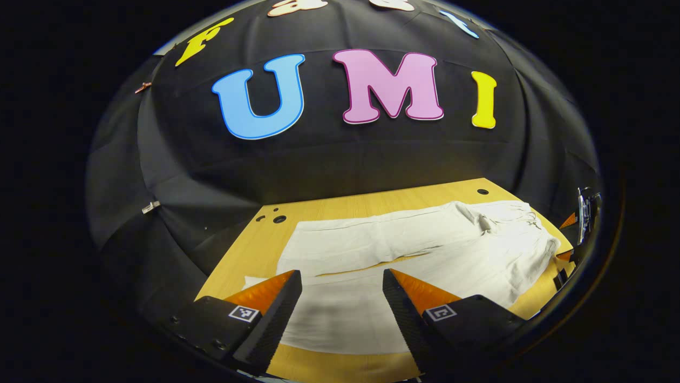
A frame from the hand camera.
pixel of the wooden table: 342,205
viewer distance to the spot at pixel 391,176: 24.8 in.
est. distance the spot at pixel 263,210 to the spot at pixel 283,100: 21.0 in.
